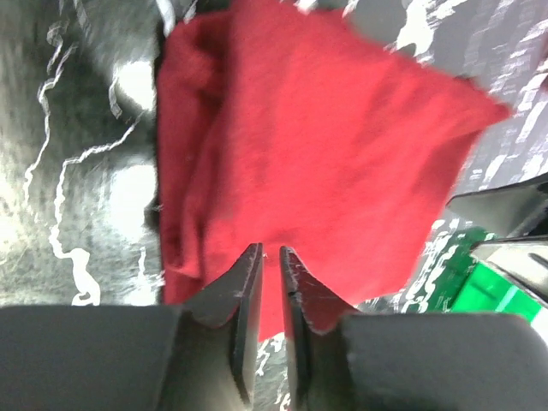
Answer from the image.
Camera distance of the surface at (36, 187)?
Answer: 144 mm or so.
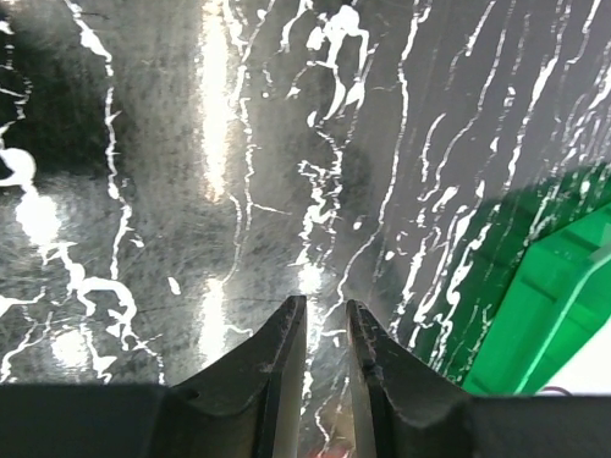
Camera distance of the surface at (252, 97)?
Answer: 170 mm or so.
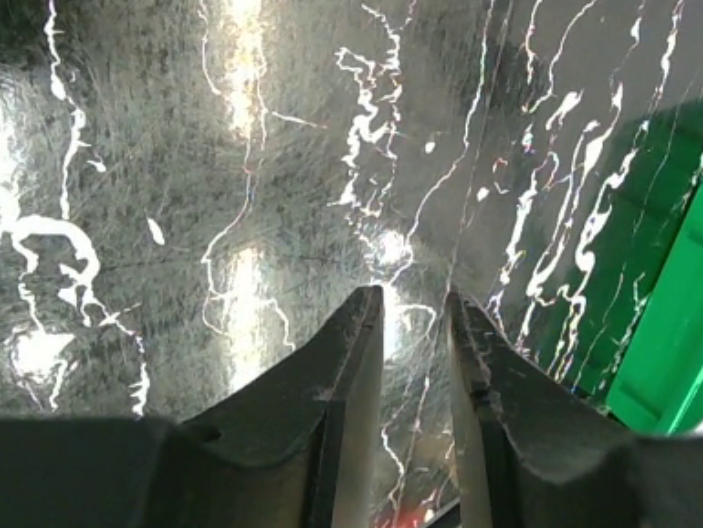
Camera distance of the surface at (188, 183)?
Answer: 197 mm or so.
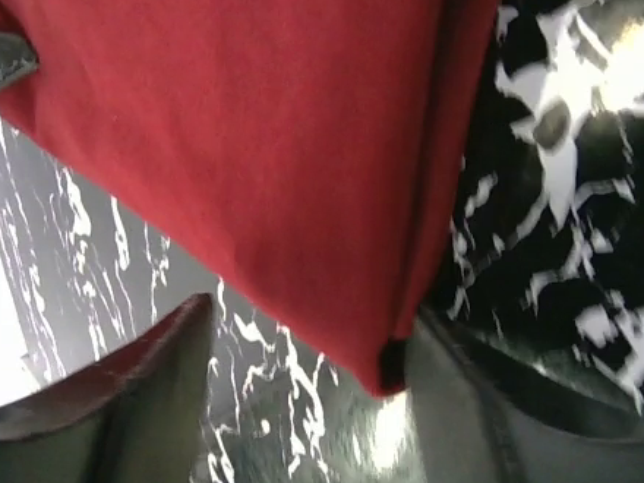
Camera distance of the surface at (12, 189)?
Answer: 432 mm or so.
